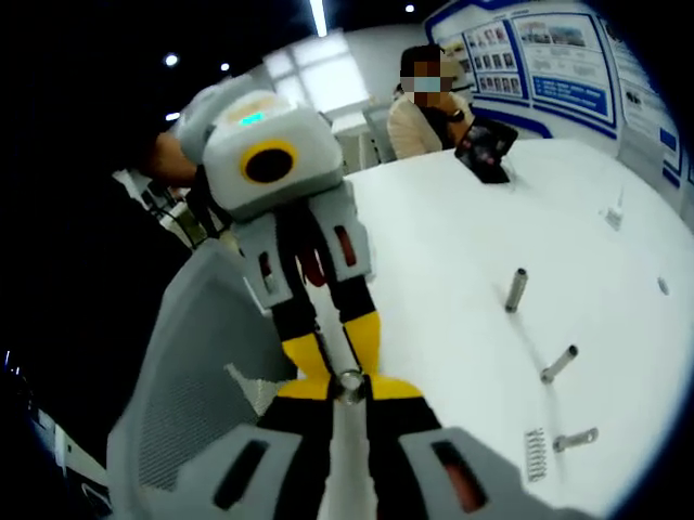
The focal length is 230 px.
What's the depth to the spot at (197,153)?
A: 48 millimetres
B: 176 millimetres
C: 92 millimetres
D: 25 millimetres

C

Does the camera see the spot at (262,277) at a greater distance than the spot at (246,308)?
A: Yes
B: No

B

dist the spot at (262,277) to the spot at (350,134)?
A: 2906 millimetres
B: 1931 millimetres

B

